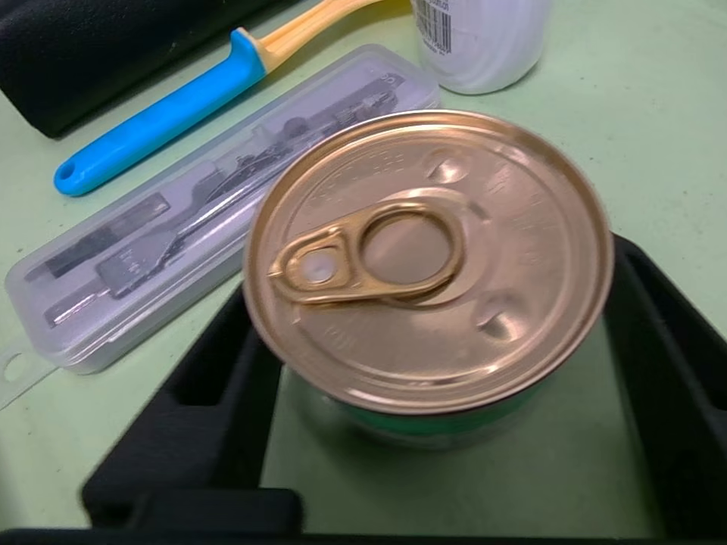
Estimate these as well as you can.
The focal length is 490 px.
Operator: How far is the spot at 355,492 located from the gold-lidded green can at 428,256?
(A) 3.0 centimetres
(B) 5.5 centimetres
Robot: (B) 5.5 centimetres
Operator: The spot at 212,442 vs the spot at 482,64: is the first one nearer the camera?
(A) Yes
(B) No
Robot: (A) Yes
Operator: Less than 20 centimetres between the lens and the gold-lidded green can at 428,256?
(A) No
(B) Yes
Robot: (B) Yes
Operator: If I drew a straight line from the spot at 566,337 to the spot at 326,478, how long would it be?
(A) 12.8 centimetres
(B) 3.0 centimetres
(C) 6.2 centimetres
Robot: (C) 6.2 centimetres
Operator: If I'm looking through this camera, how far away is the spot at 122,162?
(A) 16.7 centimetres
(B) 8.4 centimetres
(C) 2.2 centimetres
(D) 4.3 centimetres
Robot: (A) 16.7 centimetres
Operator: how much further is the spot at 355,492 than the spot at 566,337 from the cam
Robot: 2.5 centimetres
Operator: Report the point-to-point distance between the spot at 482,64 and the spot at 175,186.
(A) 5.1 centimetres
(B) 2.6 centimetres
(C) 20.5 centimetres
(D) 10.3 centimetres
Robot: (D) 10.3 centimetres
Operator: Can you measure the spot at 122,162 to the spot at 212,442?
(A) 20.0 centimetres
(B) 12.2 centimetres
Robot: (B) 12.2 centimetres
